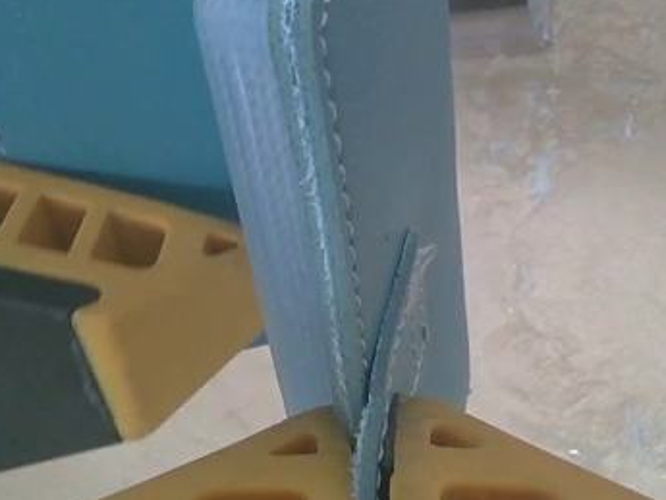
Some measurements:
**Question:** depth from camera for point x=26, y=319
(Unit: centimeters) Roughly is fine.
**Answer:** Its depth is about 11 centimeters.

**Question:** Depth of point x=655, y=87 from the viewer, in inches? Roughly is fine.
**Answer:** About 12 inches.

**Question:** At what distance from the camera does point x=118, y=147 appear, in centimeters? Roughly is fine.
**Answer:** Close to 14 centimeters.

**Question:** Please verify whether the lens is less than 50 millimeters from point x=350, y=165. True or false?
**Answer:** false

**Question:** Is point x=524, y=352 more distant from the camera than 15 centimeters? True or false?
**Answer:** true

